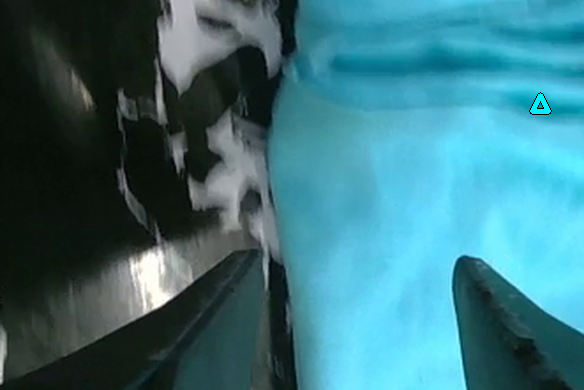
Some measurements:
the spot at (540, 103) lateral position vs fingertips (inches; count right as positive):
1.9
